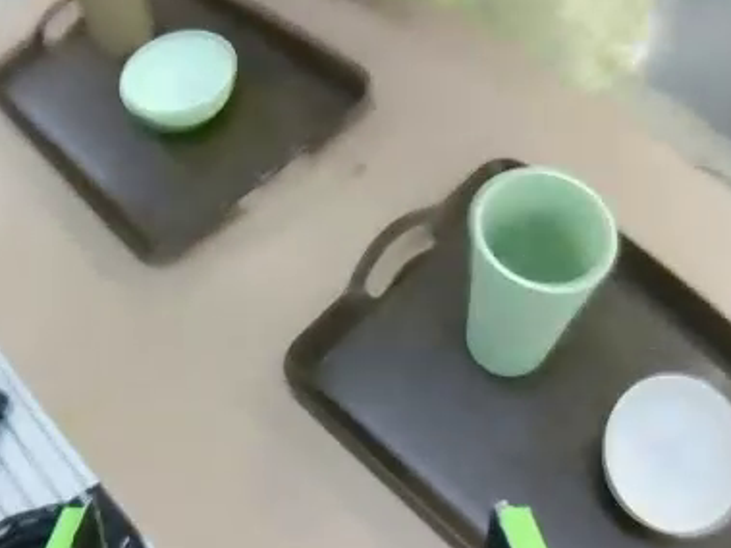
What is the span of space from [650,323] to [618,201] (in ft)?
0.410

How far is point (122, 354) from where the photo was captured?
1.842 ft

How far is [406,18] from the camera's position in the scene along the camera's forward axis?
755mm

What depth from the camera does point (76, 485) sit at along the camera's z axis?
0.647 m

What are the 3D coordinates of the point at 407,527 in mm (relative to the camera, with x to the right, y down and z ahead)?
(34, 183, 487)

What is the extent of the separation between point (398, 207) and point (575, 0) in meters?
0.379

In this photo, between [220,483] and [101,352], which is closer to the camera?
[220,483]

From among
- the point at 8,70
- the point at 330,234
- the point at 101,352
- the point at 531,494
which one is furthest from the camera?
the point at 8,70

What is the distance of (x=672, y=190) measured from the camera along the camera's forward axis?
0.628 metres

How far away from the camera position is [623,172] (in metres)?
0.639

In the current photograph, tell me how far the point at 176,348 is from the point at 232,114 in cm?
25.5

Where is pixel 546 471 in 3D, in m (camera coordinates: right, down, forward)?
(0.138, 0.145, 0.500)

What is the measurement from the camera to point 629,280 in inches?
22.72

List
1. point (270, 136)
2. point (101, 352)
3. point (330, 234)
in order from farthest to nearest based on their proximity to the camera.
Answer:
point (270, 136), point (330, 234), point (101, 352)

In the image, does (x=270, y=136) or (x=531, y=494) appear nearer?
(x=531, y=494)

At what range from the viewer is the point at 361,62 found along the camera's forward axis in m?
0.720

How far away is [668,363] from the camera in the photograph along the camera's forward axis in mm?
539

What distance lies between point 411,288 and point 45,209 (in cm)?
36.8

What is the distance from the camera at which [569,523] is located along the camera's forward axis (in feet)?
1.576

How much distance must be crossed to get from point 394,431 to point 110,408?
231 mm

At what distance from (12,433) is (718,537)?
692mm

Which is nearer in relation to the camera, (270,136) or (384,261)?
(384,261)

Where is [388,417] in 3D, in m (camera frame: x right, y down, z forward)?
(0.019, 0.108, 0.525)
